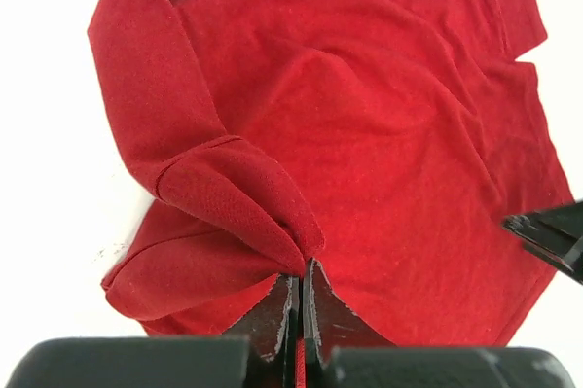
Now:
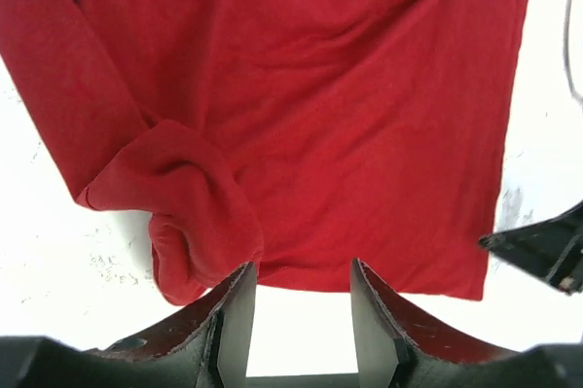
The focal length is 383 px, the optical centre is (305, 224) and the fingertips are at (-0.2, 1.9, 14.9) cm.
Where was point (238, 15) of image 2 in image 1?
[300, 81]
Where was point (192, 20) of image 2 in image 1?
[260, 73]
